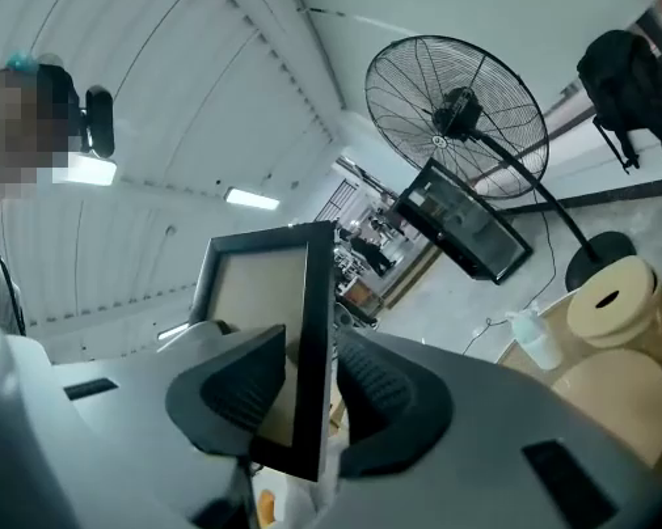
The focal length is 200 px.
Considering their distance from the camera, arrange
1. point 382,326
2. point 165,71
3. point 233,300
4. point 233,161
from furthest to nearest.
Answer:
point 382,326 > point 233,161 > point 165,71 > point 233,300

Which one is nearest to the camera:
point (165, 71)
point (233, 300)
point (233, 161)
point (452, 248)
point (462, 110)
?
point (233, 300)

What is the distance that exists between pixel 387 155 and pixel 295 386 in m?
3.353

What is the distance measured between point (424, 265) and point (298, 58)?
3412mm

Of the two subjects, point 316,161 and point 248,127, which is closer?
point 248,127

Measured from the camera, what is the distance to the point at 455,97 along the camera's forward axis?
0.552 m

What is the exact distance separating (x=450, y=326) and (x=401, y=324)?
1.045 metres

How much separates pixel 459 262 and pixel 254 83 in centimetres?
278.8

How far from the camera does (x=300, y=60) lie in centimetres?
140.4

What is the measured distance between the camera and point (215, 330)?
0.389 feet

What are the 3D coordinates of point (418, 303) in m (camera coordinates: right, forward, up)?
(1.206, 2.691, -0.549)

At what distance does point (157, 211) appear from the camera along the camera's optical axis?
5.597 ft

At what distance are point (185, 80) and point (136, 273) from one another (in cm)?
242.0

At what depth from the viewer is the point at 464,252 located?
1.432 meters

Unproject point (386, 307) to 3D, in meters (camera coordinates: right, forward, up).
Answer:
(1.018, 3.696, -0.797)

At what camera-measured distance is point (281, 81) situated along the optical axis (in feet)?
5.648

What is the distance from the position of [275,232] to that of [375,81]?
89.5 cm

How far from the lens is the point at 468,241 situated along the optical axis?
1403mm

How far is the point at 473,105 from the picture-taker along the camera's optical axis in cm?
54.1

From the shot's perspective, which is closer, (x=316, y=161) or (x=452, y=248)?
(x=452, y=248)

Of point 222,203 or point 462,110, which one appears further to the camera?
point 222,203

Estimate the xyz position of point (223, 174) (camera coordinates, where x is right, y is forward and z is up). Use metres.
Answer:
(-1.391, 2.186, 1.141)

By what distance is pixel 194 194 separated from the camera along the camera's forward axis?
198.4 cm
